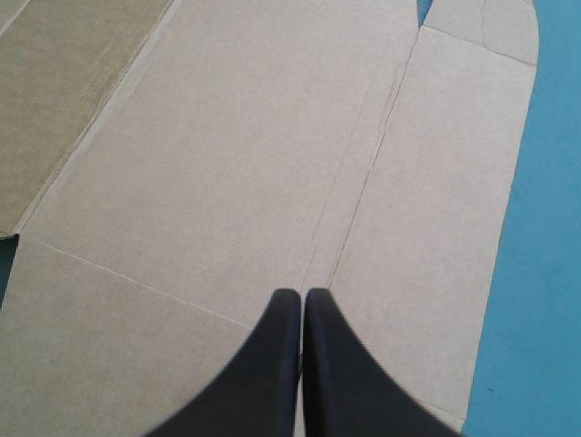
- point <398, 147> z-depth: 357 mm
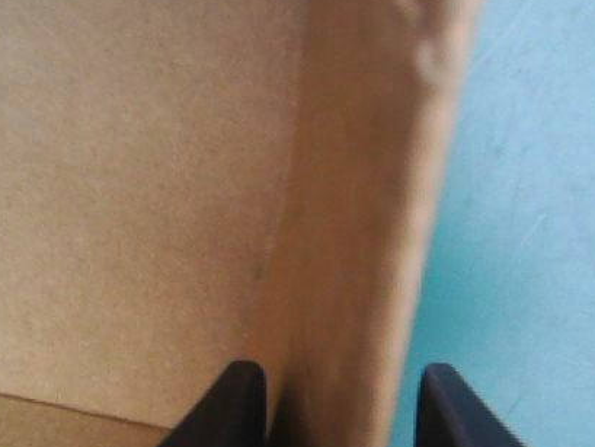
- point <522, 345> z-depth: 194 mm
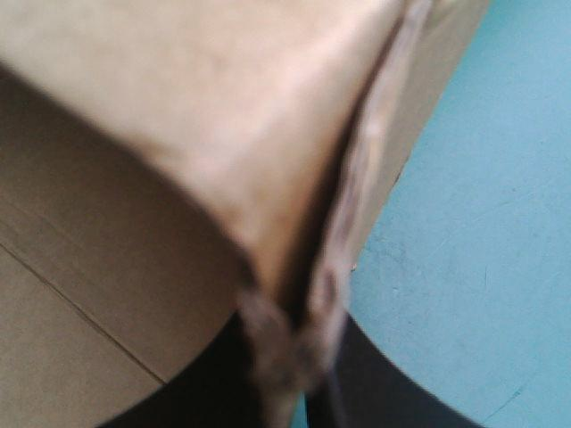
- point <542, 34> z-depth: 288 mm
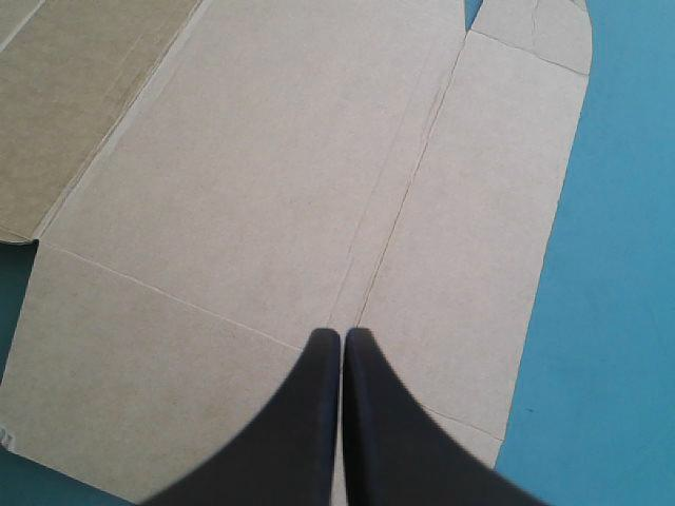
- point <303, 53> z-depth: 370 mm
